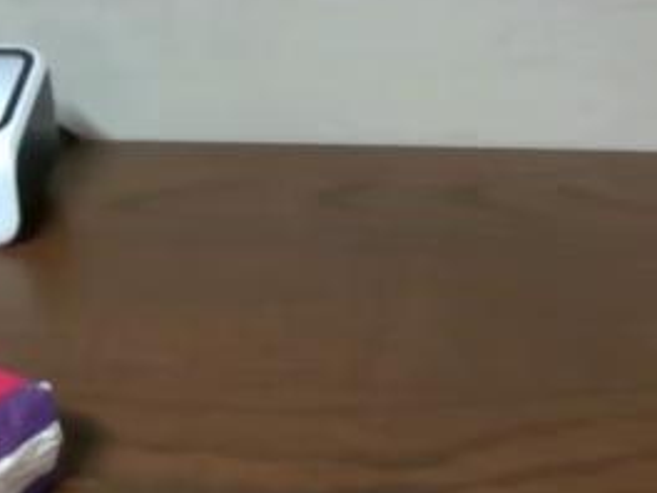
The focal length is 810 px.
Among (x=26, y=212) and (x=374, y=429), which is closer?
(x=374, y=429)

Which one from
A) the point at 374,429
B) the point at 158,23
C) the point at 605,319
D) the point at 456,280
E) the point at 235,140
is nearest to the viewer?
the point at 374,429

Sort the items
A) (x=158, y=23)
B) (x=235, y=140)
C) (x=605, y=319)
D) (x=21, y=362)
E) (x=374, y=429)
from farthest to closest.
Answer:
(x=235, y=140), (x=158, y=23), (x=605, y=319), (x=21, y=362), (x=374, y=429)

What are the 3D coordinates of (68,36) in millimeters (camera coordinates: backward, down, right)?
(-569, -149, -184)

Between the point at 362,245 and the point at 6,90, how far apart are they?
0.754 feet

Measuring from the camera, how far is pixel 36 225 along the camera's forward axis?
1.601ft

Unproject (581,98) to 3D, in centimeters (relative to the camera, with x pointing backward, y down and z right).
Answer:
(-58.6, -10.6, 18.1)

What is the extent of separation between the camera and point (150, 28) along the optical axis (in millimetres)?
565

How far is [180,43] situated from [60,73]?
9.2 centimetres

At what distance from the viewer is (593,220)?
1.662ft

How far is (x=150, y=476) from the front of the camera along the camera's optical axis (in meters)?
0.315

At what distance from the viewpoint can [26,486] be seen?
28.3 centimetres

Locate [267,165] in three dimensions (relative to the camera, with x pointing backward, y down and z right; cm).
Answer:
(-56.9, -5.7, -4.3)

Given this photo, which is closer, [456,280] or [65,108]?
[456,280]

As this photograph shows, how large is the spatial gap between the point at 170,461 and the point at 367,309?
0.451 feet

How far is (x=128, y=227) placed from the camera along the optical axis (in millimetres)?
490

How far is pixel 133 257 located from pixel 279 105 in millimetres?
189

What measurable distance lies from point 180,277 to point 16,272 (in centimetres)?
9.2

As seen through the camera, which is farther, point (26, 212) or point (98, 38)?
point (98, 38)

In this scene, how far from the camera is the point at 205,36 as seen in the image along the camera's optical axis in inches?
22.36

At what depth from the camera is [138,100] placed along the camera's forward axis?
1.943 feet

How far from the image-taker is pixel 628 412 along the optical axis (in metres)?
0.354

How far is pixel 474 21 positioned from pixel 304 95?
0.423ft
